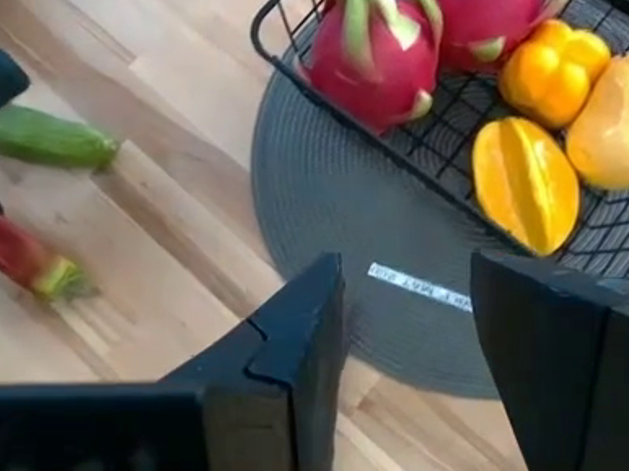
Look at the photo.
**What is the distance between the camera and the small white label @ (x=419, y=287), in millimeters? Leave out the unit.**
406

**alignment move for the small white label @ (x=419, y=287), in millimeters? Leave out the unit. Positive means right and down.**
(+34, +162)

